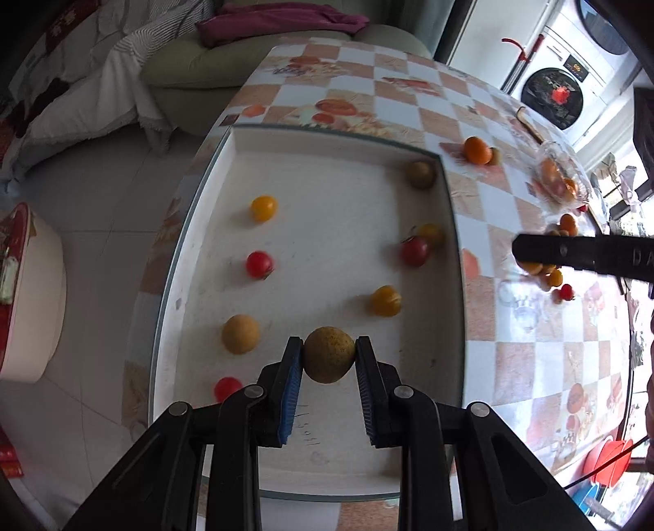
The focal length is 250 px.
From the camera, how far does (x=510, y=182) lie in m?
0.26

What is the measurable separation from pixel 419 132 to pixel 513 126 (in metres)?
0.28

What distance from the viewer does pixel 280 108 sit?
258 millimetres

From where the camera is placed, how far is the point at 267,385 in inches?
3.38

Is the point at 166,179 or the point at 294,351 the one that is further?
the point at 166,179

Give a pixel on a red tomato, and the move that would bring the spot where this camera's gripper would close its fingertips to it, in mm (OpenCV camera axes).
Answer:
(258, 264), offset (-49, -44, 41)

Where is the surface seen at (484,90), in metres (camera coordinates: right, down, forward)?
(0.331, -0.403, 0.348)

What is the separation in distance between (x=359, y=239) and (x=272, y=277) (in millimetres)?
76

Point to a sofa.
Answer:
[229,61]

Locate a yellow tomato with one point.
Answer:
(264, 207)

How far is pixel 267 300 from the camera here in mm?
180

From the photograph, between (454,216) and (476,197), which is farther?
(476,197)

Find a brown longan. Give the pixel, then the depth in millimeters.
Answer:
(329,354), 106 millimeters

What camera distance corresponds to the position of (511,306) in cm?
20.6

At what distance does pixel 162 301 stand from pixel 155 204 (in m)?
0.95

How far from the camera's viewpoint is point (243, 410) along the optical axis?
68mm

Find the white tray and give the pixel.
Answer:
(327, 141)

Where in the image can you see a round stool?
[29,286]

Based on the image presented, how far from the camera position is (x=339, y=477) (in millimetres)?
141

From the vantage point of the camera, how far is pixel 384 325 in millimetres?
183

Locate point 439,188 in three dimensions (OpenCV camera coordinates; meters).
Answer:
(0.103, -0.084, 0.210)

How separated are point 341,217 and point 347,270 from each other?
0.05m

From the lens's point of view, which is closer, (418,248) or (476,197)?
(418,248)
